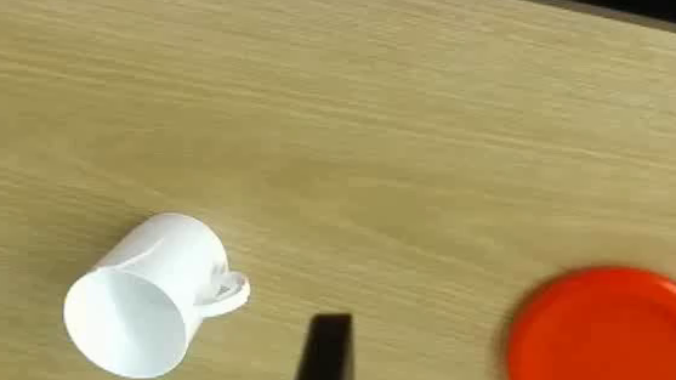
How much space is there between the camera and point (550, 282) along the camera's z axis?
1.757 ft

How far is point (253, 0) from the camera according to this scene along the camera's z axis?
1.656ft

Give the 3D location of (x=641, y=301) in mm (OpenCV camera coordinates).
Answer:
(184, 67, 521)

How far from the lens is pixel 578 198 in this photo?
0.510 meters

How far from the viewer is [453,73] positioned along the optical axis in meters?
0.497

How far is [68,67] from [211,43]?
0.089m

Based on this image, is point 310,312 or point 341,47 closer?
point 341,47

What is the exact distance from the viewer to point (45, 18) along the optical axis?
53.7 cm

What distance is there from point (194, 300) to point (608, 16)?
11.19 inches

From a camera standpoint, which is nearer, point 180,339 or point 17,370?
point 180,339

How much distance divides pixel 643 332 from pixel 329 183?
8.39 inches

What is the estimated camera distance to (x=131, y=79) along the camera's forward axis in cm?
53.9

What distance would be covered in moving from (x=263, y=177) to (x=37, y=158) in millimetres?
143

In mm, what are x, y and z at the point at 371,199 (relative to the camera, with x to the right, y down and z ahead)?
(21, 6, 536)

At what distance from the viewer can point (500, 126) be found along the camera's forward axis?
0.503m

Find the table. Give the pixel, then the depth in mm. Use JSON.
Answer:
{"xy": [387, 102], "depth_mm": 511}

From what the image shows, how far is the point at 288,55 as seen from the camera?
513 millimetres

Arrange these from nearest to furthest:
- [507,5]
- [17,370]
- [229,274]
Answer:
[507,5] < [229,274] < [17,370]
